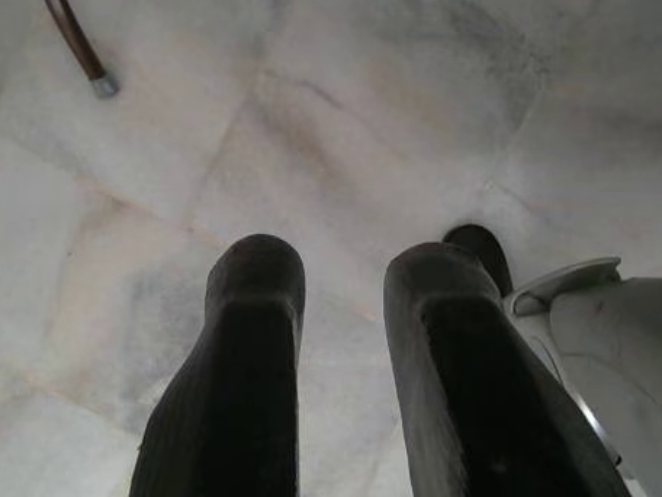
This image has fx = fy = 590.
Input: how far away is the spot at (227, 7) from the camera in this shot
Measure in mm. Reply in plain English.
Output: The camera sees the spot at (227, 7) at a depth of 627 mm.
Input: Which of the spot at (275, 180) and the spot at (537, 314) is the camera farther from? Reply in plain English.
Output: For the spot at (275, 180) versus the spot at (537, 314), the deeper object is the spot at (275, 180).
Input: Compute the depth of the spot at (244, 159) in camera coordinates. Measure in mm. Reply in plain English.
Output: The distance between the lens and the spot at (244, 159) is 637 mm.
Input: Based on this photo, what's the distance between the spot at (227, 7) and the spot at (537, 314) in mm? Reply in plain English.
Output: From the spot at (227, 7) to the spot at (537, 314) it is 451 mm.
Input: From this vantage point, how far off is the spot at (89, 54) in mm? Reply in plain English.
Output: The photo places the spot at (89, 54) at a depth of 600 mm.
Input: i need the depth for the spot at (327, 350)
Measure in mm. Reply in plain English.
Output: Along the camera's viewing axis, the spot at (327, 350) is 647 mm out.
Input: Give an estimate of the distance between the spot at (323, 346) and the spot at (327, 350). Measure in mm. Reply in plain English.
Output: The 3D distance between the spot at (323, 346) and the spot at (327, 350) comes to 7 mm.
